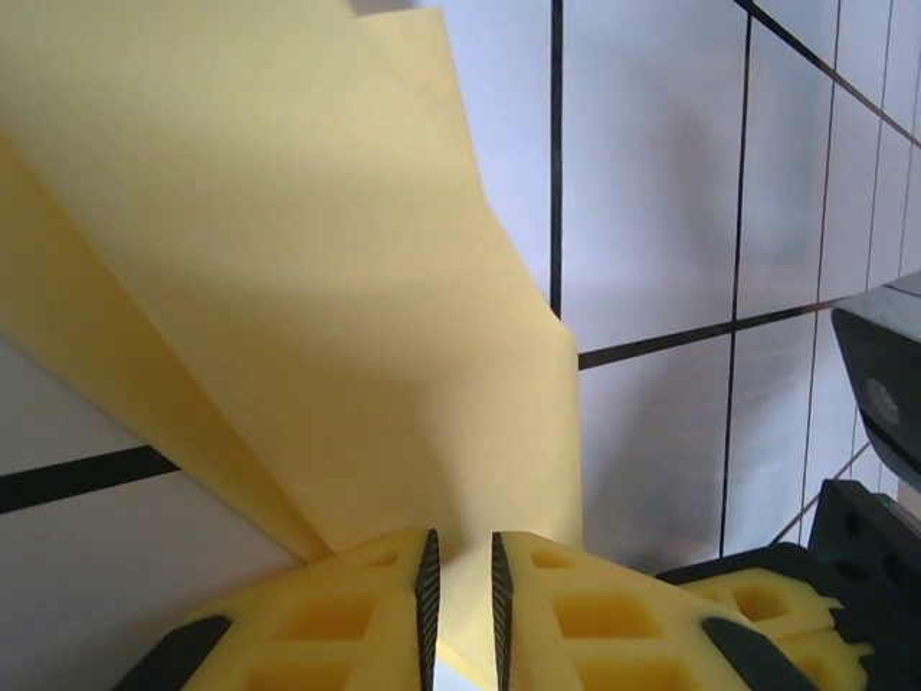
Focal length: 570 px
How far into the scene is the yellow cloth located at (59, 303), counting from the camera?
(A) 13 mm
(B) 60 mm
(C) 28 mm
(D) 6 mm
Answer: B
